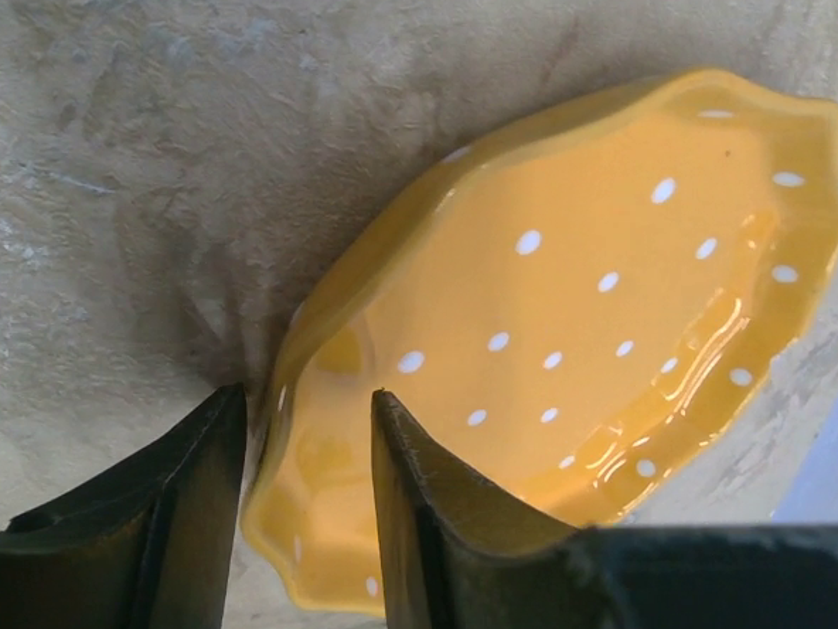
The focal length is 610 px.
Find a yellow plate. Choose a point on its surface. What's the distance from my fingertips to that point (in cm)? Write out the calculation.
Where the fingertips would meet: pixel (307, 399), depth ≈ 14.8 cm
Yellow plate: pixel (574, 292), depth ≈ 16.9 cm
Forward = object depth - fingertip depth = 16.9 - 14.8 = 2.1 cm
Right of the fingertips ≈ 7.3 cm
Down from the fingertips ≈ -2.6 cm
Straight-line distance = sqrt(forward^2 + right^2 + down^2) = sqrt(2.1^2 + 7.3^2 + (-2.6)^2) = 8.0 cm
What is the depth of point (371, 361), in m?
0.152
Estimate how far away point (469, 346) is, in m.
0.164
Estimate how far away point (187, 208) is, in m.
0.120
